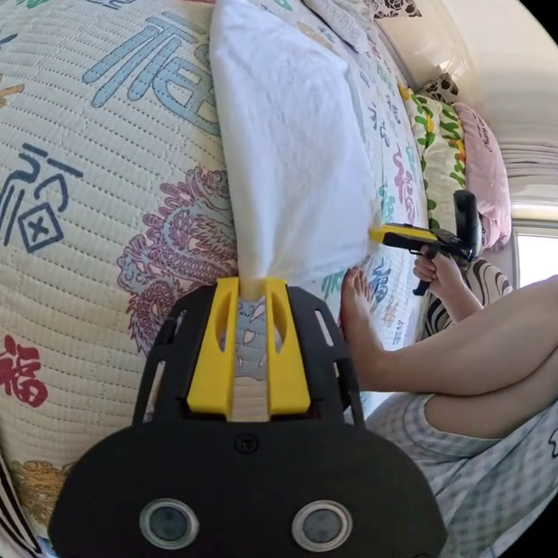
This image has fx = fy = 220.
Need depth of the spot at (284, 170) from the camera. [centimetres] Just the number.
19.9
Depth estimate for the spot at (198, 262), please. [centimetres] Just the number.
15.7
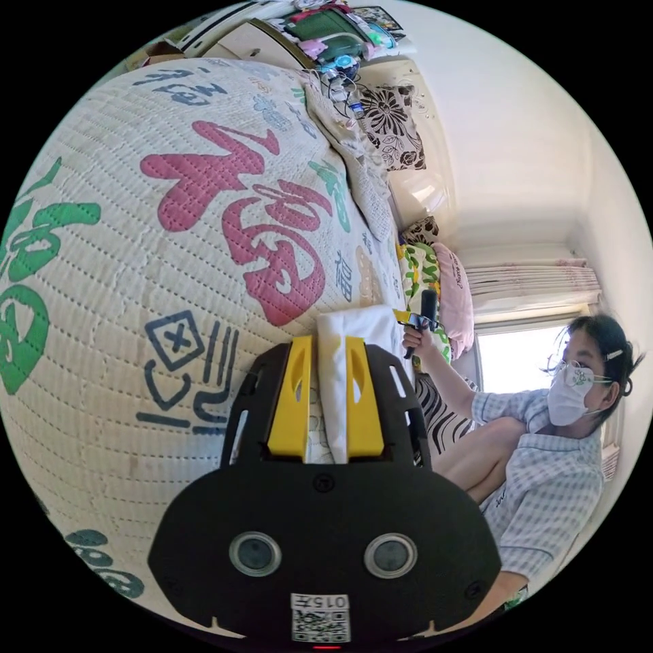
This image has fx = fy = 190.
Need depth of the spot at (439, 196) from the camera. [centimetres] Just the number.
128.8
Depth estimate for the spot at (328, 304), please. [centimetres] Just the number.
22.9
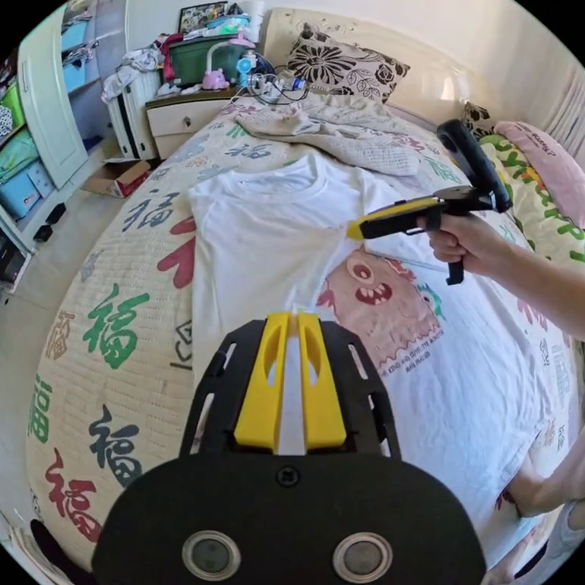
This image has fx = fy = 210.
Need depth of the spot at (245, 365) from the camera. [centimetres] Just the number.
8.4
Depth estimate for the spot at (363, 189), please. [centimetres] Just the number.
41.8
